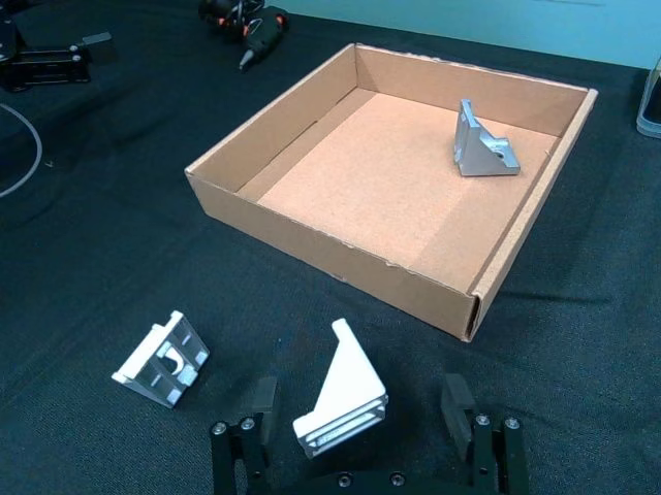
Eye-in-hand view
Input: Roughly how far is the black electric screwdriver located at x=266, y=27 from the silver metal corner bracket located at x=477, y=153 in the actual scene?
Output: Going straight from the black electric screwdriver located at x=266, y=27 to the silver metal corner bracket located at x=477, y=153 covers 31.4 cm.
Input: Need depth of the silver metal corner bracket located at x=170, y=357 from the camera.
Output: The scene depth at the silver metal corner bracket located at x=170, y=357 is 19.0 cm.
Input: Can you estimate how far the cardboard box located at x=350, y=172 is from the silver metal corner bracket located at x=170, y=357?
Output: The silver metal corner bracket located at x=170, y=357 and the cardboard box located at x=350, y=172 sit about 18.2 cm from each other.
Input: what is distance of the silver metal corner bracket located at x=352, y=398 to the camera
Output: In camera coordinates, the silver metal corner bracket located at x=352, y=398 has a depth of 16.1 cm.
